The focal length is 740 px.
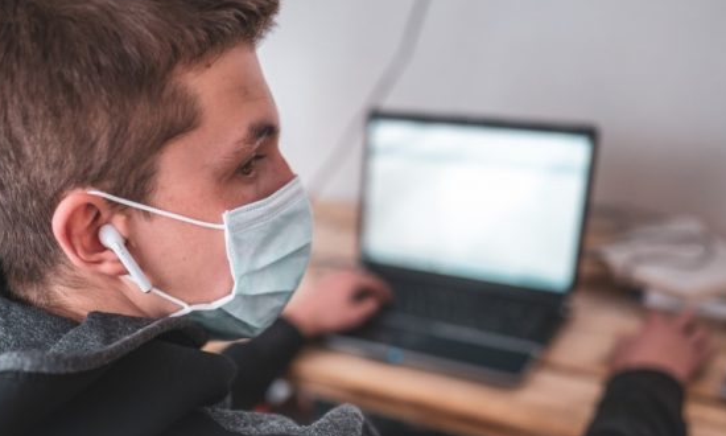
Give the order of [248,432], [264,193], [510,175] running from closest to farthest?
[248,432], [264,193], [510,175]

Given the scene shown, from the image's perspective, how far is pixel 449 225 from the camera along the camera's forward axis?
53.5 inches

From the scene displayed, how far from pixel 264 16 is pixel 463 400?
572 millimetres

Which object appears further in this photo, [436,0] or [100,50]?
[436,0]

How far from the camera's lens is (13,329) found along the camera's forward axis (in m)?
0.64

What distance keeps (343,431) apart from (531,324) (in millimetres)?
640

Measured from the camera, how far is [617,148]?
1.49 metres

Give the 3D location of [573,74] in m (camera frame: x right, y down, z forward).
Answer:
(0.42, -0.29, 1.47)

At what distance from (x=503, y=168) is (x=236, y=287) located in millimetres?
647

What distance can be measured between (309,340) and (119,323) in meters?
0.54

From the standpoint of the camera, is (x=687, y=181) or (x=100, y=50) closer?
(x=100, y=50)

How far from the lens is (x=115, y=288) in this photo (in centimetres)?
76

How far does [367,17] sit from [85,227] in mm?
1051

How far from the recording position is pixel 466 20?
153cm

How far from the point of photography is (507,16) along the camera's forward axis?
149 centimetres

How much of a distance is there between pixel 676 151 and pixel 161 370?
1167 mm

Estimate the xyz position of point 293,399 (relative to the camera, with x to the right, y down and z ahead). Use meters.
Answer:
(-0.17, 0.45, 1.82)

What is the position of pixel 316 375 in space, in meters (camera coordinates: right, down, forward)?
(-0.07, 0.24, 1.11)

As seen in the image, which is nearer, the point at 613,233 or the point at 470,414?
the point at 470,414

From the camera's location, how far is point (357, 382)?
1.07m

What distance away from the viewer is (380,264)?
143 cm

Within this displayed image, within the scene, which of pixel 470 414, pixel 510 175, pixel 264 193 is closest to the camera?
pixel 264 193

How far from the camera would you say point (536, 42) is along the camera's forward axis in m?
1.48
